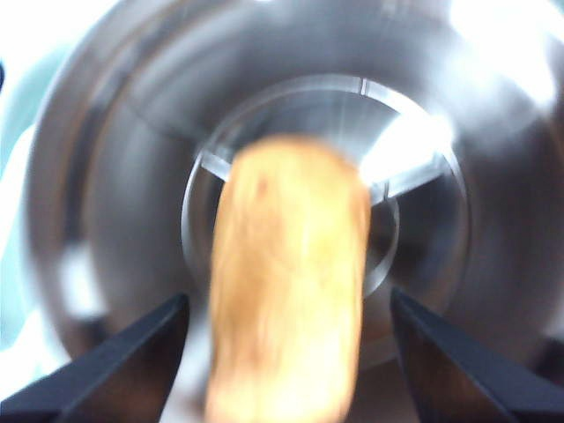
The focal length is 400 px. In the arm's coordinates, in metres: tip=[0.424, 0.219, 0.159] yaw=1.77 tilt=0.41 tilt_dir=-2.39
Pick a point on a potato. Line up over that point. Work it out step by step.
Potato: at (291, 282)
Spot straight below the gripper: (292, 305)
Offset right in the image ≈ 0.003 m
Offset up in the image ≈ 0.011 m
Image right, in the arm's axes = (cos(yaw), sin(yaw)) = (cos(1.77), sin(1.77)) = (-0.198, 0.980)
Image up, in the arm's axes = (-sin(yaw), cos(yaw)) = (-0.980, -0.198)
Move = offset right × image right + offset up × image up = 0.003 × (-0.198, 0.980) + 0.011 × (-0.980, -0.198) = (-0.011, 0.001) m
Goal = tip + move = (0.424, 0.219) + (-0.011, 0.001) = (0.413, 0.220) m
Distance to move = √((-0.011)² + 0.001²) = 0.011 m
Lined up before the move (within 0.02 m)? 0.011 < 0.02, so yes
